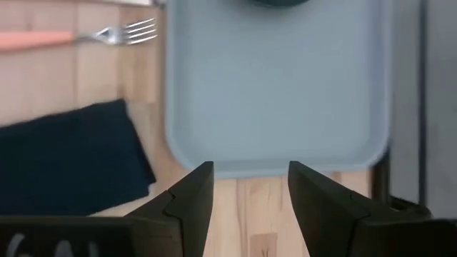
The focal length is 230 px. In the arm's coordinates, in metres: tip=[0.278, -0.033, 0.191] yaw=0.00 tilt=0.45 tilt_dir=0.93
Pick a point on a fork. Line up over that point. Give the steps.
Fork: pixel (132, 34)
Going straight down, the gripper lands at: (193, 142)
Error right in the picture ~ -0.077 m
Error up in the picture ~ 0.134 m
Picture right, in the arm's axes = (cos(yaw), sin(yaw)) = (cos(0.00), sin(0.00)) = (1.000, 0.000)
Picture up, in the arm's axes = (-sin(yaw), cos(yaw)) = (0.000, 1.000)
Move = error right * picture right + error up * picture up = -0.077 * (1.000, 0.000) + 0.134 * (0.000, 1.000) = (-0.077, 0.134) m
New position = tip + move = (0.278, -0.033) + (-0.077, 0.134) = (0.201, 0.101) m
Distance to move = sqrt((-0.077)**2 + 0.134**2) = 0.155 m
Lined up before moving (within 0.02 m)? 0.155 >= 0.02, so no
